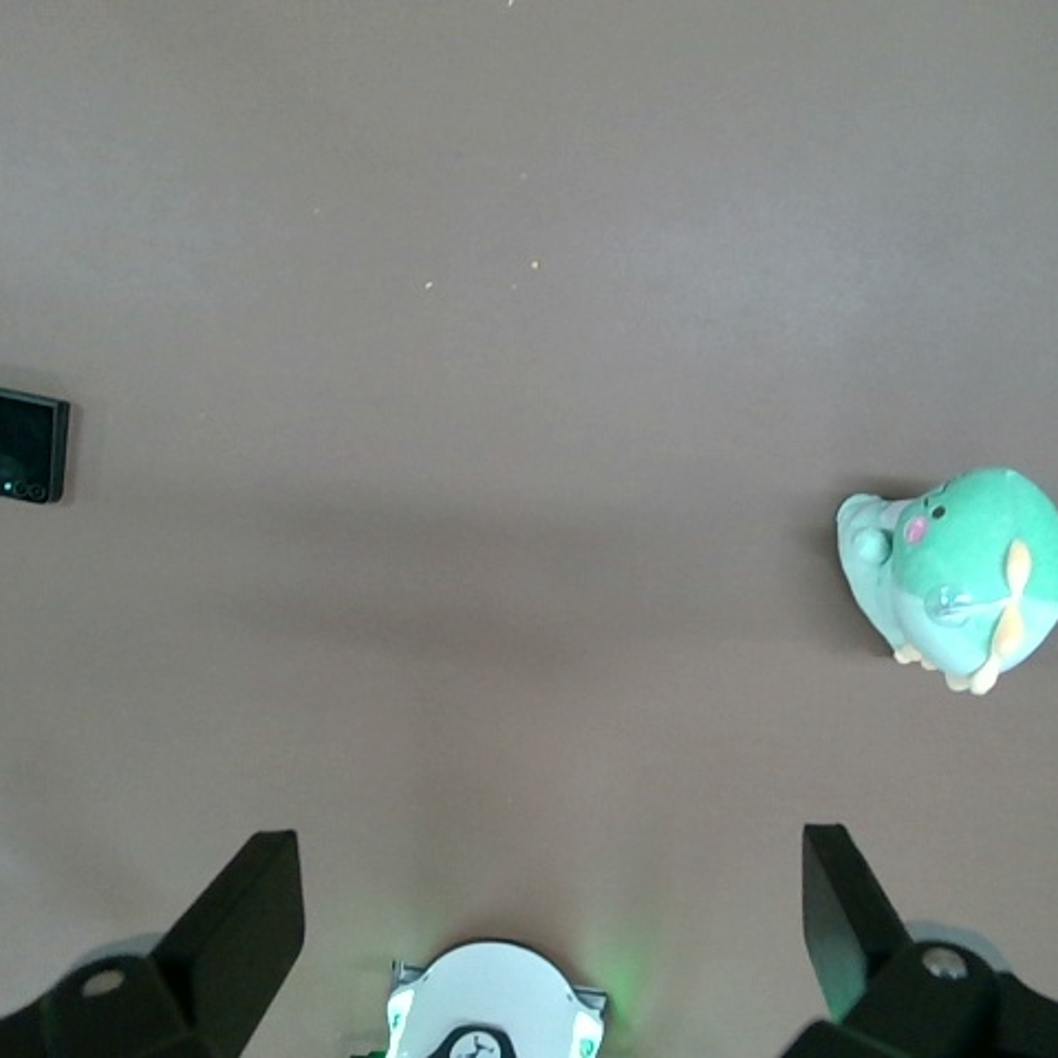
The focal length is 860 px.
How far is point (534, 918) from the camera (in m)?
0.727
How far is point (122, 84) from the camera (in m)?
0.625
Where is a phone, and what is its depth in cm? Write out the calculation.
Pixel: (16, 444)
Endpoints: (10, 497), (18, 391)
Size in the image = sqrt((18 - 10)^2 + (497 - 391)^2) = 106 px
Actual size: about 8.4 cm
Depth = focal length * actual size / size in the image = 860 * 8.4 / 106 = 68.2 cm
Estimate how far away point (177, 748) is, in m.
0.717
